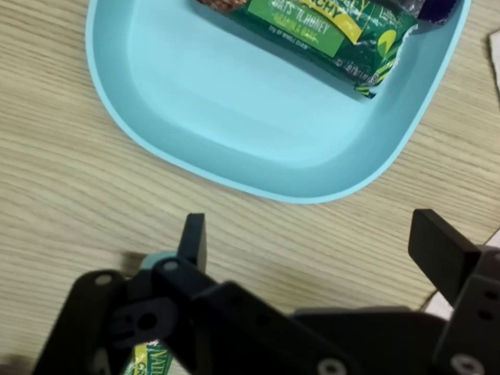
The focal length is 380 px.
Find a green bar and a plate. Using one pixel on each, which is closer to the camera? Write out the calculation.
Green bar: pixel (303, 28), depth ≈ 19.8 cm
Plate: pixel (254, 109), depth ≈ 23.5 cm
Comparison: 19.8 < 23.5
Closer: green bar
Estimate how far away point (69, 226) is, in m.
0.241
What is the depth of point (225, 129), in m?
0.236
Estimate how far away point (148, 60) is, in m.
0.222
